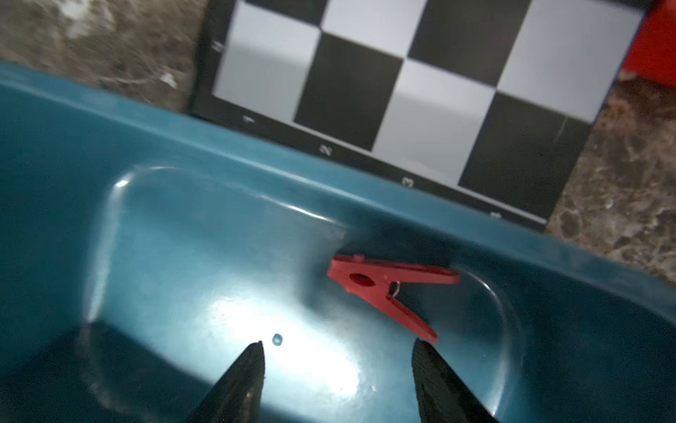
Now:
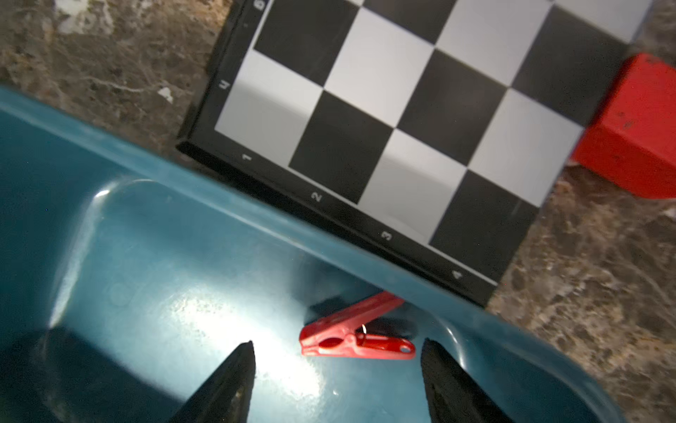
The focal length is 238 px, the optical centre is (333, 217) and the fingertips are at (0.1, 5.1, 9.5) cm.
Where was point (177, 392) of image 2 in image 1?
[210, 376]
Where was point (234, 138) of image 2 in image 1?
[233, 101]
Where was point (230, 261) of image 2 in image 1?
[248, 240]
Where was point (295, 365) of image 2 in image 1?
[325, 343]
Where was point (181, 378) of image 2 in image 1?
[212, 362]
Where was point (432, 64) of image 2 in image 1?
out of view
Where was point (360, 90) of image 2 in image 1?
[362, 23]
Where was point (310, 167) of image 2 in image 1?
[315, 119]
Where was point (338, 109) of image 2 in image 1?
[339, 49]
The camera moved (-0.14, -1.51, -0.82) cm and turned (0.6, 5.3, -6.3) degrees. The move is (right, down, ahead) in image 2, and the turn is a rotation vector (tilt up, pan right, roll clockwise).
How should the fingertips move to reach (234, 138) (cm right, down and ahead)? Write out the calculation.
Match in image 1: (233, 101)
Lens distortion: small
With the camera's turn undone = (233, 101) rotated by (-0.6, -5.3, 6.3) degrees = (221, 87)
Disparity in y = 87 − 138 = -51 px
Pixels from centre = 87 − 217 = -130 px
Depth = (focal length × move down − pixels from centre × move ahead) / disparity = (238 × (-1.51) − (-130) × (-0.82)) / (-51) = (-359.38 − 106.6) / (-51) = -465.98 / (-51) = 9.1 cm
Right of the camera ≈ -3.8 cm
Down from the camera ≈ -2.8 cm
From the fingertips = (right, down, depth) − fingertips = (-3.8, -2.8, 9.1) − (0.1, 5.1, 9.5) = (-3.9, -7.9, -0.4) cm
Would closing now pinch that exact spot? no
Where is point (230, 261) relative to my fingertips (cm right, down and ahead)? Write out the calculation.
Match in image 1: (248, 240)
Lens distortion: small
With the camera's turn undone = (248, 240) rotated by (-0.6, -5.3, 6.3) degrees = (220, 232)
Disparity in y = 232 − 261 = -29 px
Pixels from centre = 232 − 217 = 15 px
Depth = (focal length × move down − pixels from centre × move ahead) / disparity = (238 × (-1.51) − 15 × (-0.82)) / (-29) = (-359.38 − (-12.3)) / (-29) = -347.08 / (-29) = 12.0 cm
Right of the camera = (x − centre x) × depth / focal length = (230 − 333) × 12.0 / 238 = -5.2 cm
Down from the camera = (y − centre y) × depth / focal length = (261 − 217) × 12.0 / 238 = 2.2 cm
From the fingertips = (right, down, depth) − fingertips = (-5.2, 2.2, 12.0) − (0.1, 5.1, 9.5) = (-5.3, -2.9, 2.5) cm
Would closing now pinch that exact spot? no
